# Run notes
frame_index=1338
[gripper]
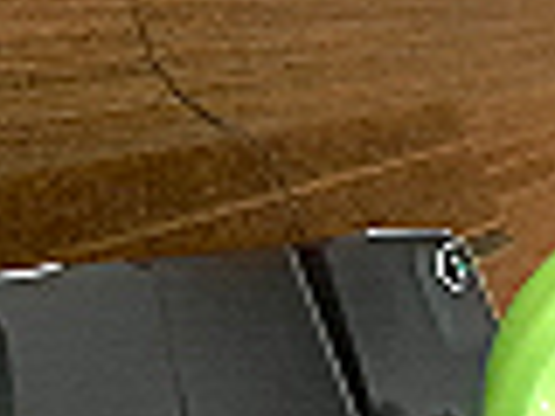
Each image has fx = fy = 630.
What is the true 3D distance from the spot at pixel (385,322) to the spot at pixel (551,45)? about 126.4cm
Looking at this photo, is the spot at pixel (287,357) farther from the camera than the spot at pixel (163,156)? no
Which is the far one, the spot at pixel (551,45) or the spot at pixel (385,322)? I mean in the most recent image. the spot at pixel (551,45)
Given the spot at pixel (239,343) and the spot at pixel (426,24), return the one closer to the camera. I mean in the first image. the spot at pixel (239,343)
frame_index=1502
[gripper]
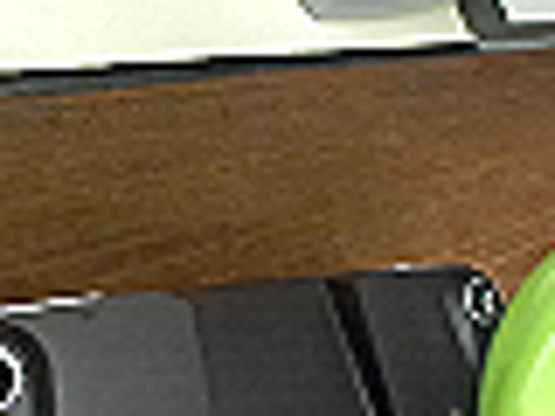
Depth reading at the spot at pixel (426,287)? about 76.6cm
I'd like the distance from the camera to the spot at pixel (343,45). about 109.3cm
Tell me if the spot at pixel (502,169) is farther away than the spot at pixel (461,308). yes
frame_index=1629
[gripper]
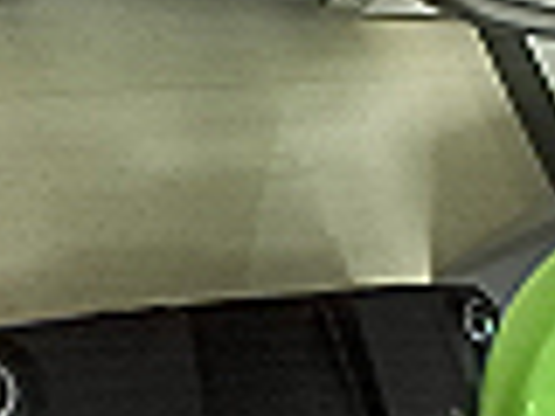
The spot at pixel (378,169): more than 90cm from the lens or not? yes
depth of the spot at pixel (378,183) about 117.2cm
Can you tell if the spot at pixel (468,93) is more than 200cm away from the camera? no
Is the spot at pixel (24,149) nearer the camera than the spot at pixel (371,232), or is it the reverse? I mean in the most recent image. the spot at pixel (24,149)
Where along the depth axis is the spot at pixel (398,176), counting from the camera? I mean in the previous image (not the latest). about 103.2cm
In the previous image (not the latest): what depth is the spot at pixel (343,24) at about 109.5cm
